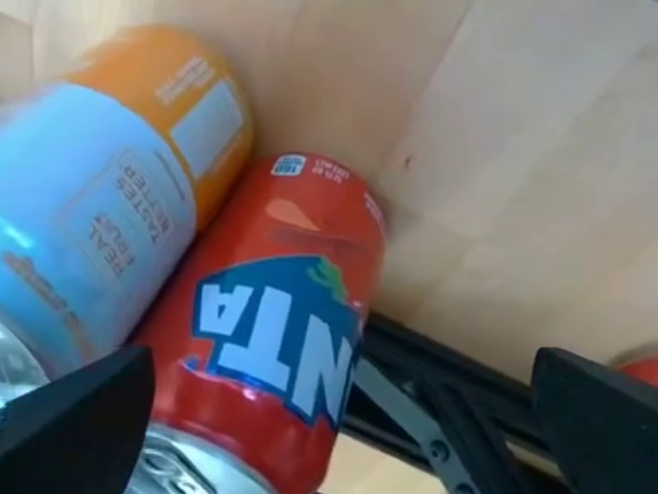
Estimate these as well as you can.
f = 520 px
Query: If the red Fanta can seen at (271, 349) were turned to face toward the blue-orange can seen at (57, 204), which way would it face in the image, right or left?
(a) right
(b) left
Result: b
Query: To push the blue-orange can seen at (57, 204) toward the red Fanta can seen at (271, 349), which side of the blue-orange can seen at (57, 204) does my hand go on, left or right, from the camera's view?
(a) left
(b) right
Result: a
